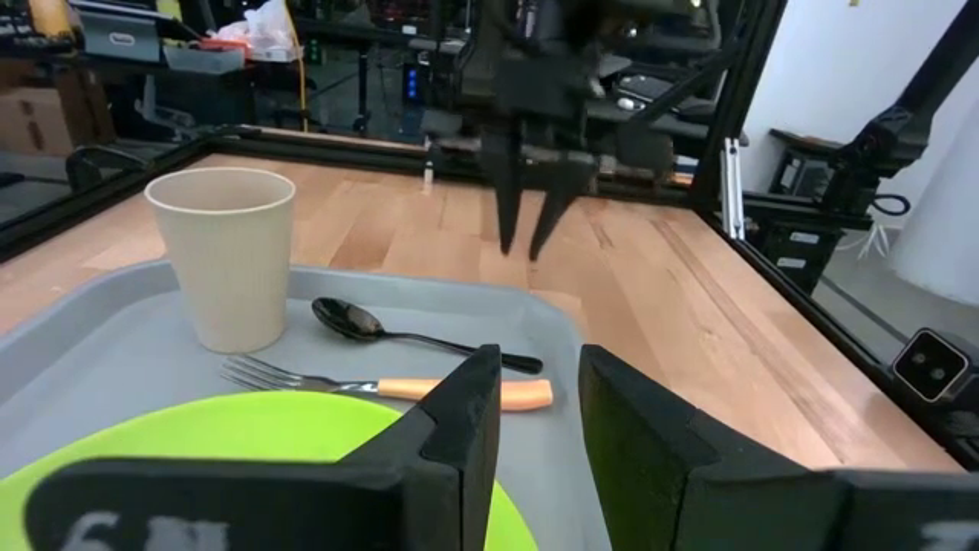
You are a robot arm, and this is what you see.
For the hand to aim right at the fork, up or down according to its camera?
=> down
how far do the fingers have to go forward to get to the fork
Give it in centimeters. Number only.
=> 17.9
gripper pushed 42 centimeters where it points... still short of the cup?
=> no
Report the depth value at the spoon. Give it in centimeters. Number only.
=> 35.9
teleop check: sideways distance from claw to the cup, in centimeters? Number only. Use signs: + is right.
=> -16.4
